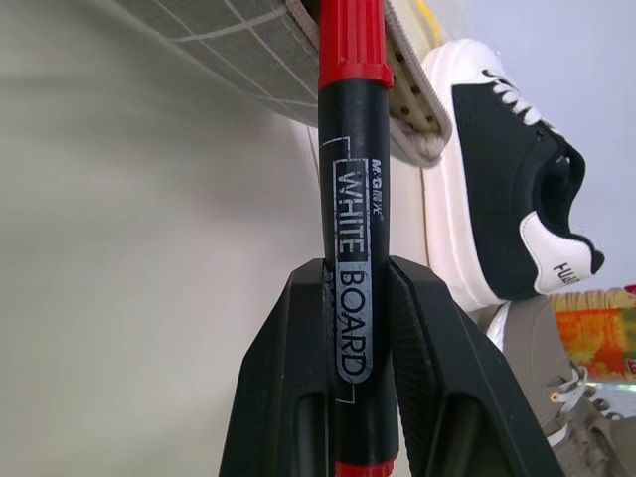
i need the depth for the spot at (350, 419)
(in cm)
Maybe 8.7 cm.
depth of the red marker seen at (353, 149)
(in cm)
Looks like 8.8 cm.
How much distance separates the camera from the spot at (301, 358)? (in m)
Maybe 0.062 m.
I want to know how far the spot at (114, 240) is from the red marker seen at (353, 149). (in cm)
Roughly 9.9 cm.
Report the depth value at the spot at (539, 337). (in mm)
Depth: 314 mm.
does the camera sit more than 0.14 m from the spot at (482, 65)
Yes
